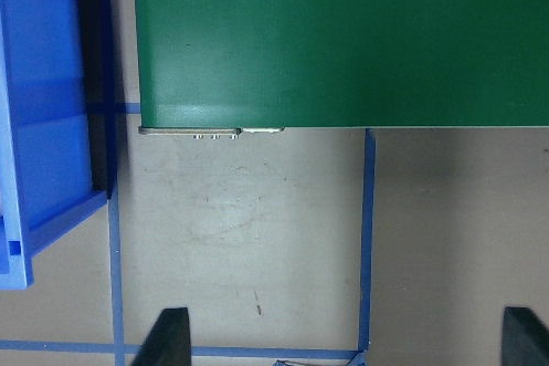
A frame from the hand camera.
> Which way is the bin near (39, 87) from the gripper, left or right?
left
